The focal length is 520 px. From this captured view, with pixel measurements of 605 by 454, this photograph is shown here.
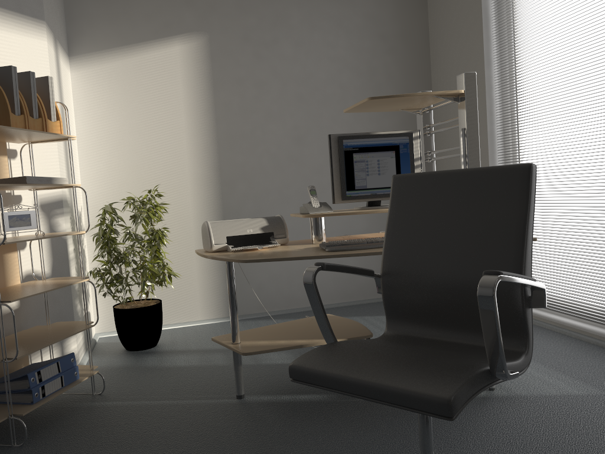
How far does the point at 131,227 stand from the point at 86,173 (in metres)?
0.53

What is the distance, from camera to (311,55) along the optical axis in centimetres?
440

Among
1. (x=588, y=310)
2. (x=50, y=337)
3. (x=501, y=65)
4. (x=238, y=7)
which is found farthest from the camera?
(x=238, y=7)

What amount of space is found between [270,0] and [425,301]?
3397 millimetres

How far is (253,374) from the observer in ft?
9.73

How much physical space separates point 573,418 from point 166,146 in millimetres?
3276

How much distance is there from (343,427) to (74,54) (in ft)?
10.9

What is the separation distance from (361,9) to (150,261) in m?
2.75

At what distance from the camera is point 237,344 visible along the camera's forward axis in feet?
8.51

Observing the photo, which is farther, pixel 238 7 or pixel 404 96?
pixel 238 7

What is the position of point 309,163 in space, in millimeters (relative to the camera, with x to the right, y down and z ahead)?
(58, -538, 4440)

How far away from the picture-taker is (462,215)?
1.66 metres

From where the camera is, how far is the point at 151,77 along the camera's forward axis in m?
4.09

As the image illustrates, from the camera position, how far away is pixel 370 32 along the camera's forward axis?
4.53m

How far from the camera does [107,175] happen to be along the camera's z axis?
4036 millimetres

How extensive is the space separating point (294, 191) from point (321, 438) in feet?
8.40

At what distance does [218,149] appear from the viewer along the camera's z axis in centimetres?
424

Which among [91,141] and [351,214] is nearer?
[351,214]

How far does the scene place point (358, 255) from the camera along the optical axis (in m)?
2.24

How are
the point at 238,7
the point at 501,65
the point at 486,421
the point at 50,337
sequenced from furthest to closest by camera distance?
the point at 238,7
the point at 501,65
the point at 50,337
the point at 486,421

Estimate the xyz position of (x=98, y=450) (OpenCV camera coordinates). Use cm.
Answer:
(-84, 93, 217)

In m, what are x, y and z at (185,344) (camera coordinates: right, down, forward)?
(-0.83, 0.83, 3.69)

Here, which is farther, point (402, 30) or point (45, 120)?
point (402, 30)
